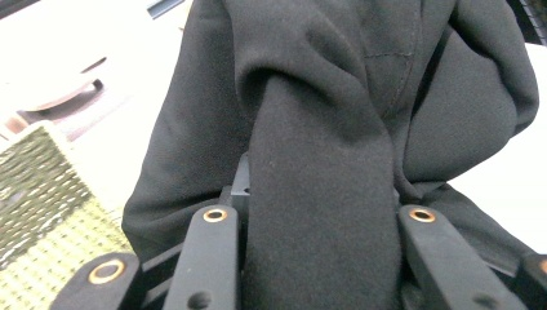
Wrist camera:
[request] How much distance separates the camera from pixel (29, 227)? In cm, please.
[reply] 34 centimetres
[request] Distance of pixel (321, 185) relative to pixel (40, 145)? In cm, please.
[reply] 37 centimetres
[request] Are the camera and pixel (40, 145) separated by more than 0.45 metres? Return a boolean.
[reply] false
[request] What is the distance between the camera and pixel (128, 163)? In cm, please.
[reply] 41 centimetres
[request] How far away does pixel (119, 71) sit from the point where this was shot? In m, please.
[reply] 1.73 metres
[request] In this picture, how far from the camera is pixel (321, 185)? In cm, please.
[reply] 7 centimetres
